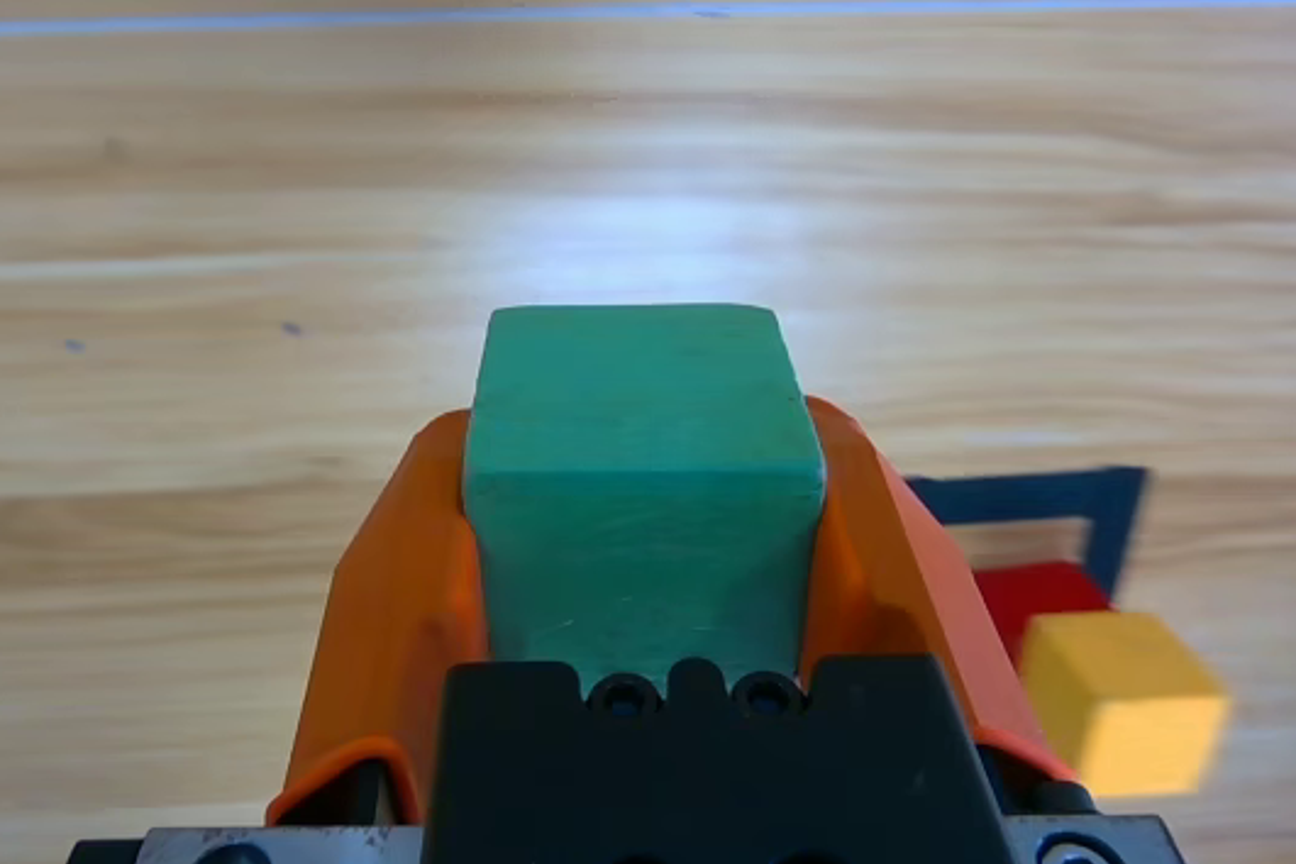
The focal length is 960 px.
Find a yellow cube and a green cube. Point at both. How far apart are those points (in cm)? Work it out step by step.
Yellow cube: at (1123, 704), depth ≈ 27.6 cm
Green cube: at (640, 484), depth ≈ 10.4 cm
Difference in the image plane ≈ 17.3 cm
Depth difference = 27.6 − 10.4 = 17.2 cm
Distance = √(difference in the image plane² + depth difference²) = √(17.3² + 17.2²) = 24.4 cm
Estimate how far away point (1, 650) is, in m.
0.336
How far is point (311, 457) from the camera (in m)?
0.315
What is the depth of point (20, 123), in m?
0.267
